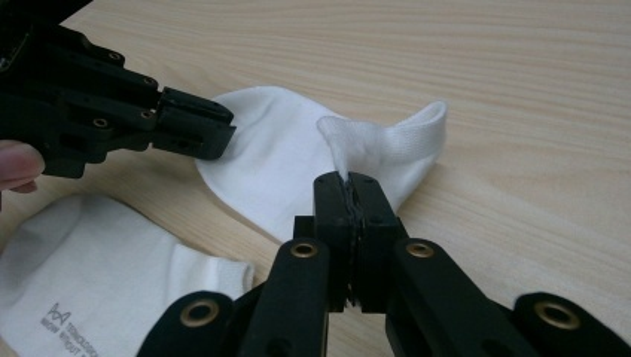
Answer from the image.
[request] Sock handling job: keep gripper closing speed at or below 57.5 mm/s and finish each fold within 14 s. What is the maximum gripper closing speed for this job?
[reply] 57.5 mm/s
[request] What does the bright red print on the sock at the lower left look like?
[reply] The print is grey, not red
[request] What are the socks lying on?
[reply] A light wood-grain surface
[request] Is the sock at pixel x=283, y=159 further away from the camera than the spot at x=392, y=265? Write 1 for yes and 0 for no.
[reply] 1
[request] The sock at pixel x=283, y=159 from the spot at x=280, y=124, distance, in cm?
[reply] 2.6 cm
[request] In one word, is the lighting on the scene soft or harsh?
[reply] Soft
